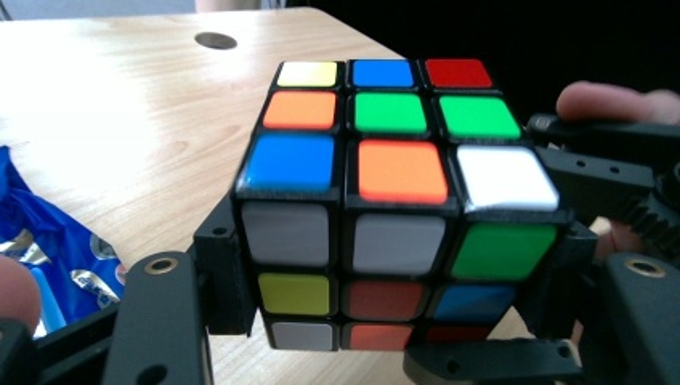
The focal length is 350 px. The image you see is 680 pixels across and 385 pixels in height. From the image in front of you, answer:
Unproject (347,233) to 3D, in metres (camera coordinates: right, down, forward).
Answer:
(0.001, 0.008, 0.065)

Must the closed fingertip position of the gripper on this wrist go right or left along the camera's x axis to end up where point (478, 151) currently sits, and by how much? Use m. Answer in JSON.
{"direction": "right", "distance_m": 0.018}

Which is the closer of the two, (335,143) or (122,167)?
(335,143)

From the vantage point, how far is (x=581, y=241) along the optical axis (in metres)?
0.066

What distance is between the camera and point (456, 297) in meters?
0.076

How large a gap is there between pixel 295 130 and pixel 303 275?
0.101 feet

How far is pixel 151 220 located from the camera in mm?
218

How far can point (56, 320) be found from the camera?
0.154m

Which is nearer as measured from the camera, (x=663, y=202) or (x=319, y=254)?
(x=319, y=254)

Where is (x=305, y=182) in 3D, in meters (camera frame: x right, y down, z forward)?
(-0.006, -0.002, 0.063)

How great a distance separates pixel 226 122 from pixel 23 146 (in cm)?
14.0

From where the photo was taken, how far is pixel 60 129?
0.255m

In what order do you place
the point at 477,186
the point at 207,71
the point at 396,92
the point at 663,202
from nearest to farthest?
the point at 477,186, the point at 396,92, the point at 663,202, the point at 207,71

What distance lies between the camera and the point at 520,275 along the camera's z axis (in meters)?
0.070

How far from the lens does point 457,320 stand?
0.081m

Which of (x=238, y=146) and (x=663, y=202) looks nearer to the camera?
(x=663, y=202)

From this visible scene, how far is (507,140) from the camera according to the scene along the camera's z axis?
72 millimetres

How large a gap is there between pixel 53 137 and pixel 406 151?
0.283m

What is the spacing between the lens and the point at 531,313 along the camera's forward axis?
0.247 feet

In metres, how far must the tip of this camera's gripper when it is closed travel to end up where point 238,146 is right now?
0.205

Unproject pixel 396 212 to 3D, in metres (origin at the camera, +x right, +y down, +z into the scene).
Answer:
(0.010, 0.003, 0.061)

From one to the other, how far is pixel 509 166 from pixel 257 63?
393 millimetres

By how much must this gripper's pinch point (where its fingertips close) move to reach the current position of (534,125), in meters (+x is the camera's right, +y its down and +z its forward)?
(0.071, -0.029, 0.031)

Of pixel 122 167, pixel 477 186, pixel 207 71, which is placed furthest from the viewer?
pixel 207 71

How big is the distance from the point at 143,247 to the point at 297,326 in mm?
154

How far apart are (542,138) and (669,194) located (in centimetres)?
4.3

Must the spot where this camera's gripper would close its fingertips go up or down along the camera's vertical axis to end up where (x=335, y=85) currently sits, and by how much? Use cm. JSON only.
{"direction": "up", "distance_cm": 2.9}
